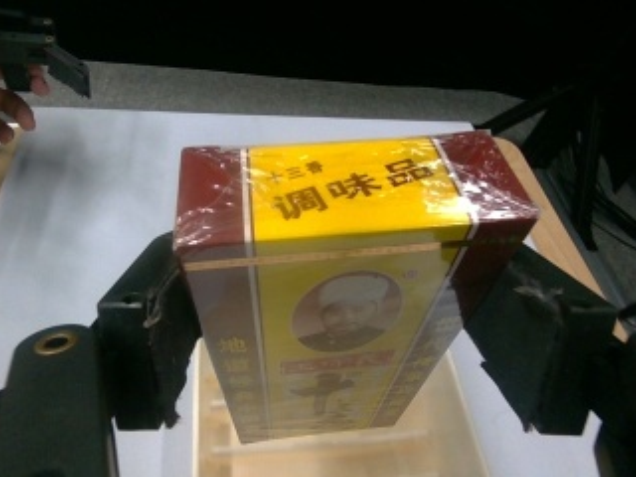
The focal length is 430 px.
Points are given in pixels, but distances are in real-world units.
how far between point (472, 161) and point (464, 98)
A rough figure will do.
=> About 66 inches
Point (311, 293) nearer to the lens than point (154, 92)?
=> Yes
What distance separates point (472, 161) from the camera? A rough figure will do.
=> About 3 inches
